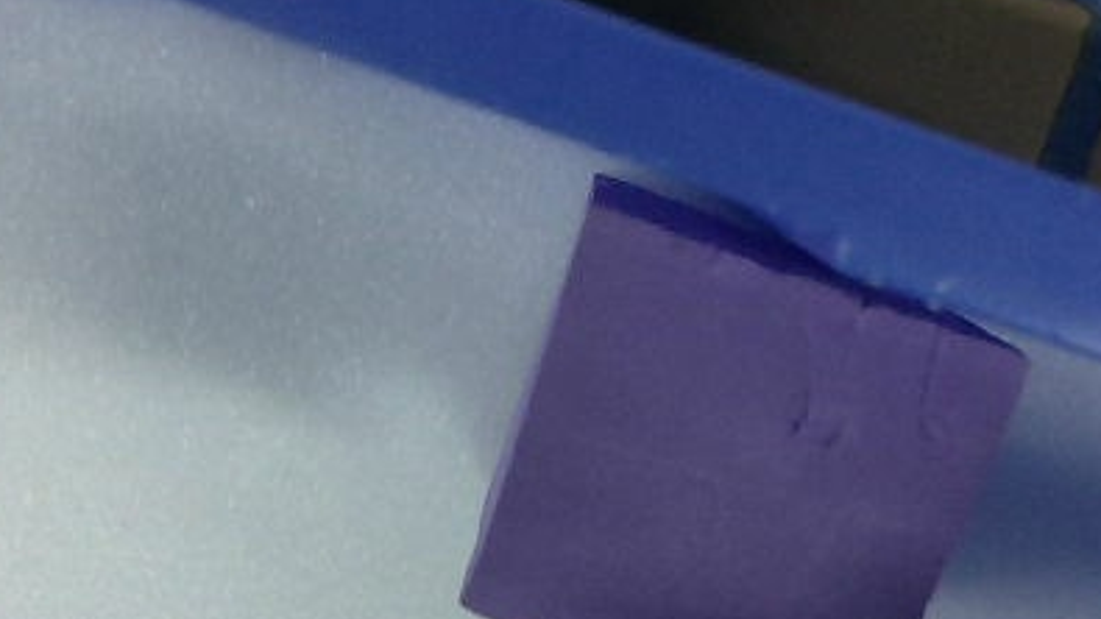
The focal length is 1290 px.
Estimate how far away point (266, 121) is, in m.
0.215
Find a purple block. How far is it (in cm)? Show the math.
Pixel: (751, 455)
Opposite edges: (533, 391), (951, 548)
Size in pixels = √((951 - 533)² + (548 - 391)²) = 447 px
Actual size ≈ 5.8 cm
Depth = focal length · actual size / size in pixels = 1290 · 5.8 / 447 = 16.7 cm
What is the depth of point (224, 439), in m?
0.222
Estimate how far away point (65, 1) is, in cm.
21.1
